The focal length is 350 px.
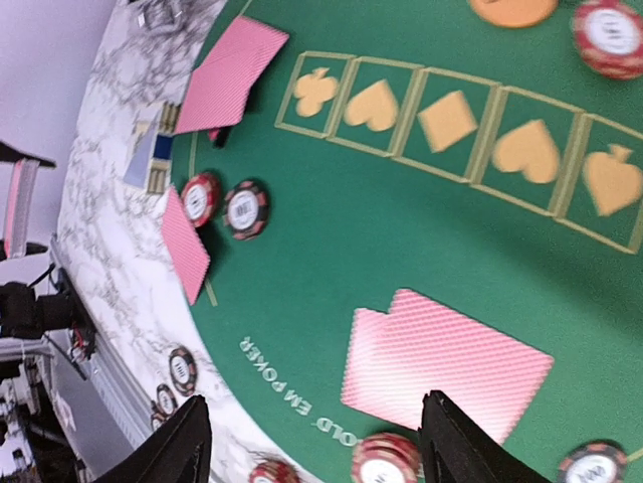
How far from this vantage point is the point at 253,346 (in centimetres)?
24.0

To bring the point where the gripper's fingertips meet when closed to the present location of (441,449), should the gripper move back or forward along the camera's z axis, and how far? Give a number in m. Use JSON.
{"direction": "back", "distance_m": 0.017}

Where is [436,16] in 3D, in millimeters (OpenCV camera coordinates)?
(72, -128, 164)

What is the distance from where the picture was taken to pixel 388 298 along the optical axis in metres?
0.18

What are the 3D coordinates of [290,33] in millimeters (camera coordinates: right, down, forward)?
(-16, -150, 224)

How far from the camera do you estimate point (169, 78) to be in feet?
1.05

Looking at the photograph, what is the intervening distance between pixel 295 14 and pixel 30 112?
0.57 metres

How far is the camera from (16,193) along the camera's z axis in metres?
0.16

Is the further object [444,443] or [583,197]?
[583,197]

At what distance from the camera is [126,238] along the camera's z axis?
1.191 feet

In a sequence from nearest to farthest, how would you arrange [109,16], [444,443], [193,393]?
[444,443], [193,393], [109,16]

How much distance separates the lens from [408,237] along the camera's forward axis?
0.581ft

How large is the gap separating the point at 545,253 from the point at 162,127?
1.030ft

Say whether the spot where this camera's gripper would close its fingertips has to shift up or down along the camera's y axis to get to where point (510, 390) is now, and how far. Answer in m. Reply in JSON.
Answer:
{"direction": "down", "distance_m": 0.024}

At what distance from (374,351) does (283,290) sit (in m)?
0.07

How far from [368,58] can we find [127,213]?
12.32 inches

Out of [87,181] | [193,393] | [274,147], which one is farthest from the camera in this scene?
[87,181]

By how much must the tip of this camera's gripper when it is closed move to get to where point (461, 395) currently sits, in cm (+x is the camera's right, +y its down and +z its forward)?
(7.7, 3.0, 6.4)

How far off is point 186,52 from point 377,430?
369 millimetres

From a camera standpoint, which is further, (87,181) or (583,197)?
(87,181)

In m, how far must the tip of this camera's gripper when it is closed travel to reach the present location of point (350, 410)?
0.12

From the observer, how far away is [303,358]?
8.46 inches

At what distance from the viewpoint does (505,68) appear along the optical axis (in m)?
0.14

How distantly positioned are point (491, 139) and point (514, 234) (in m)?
0.05

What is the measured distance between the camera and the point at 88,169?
0.45m

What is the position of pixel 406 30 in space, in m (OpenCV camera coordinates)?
(0.055, -0.123, 0.174)
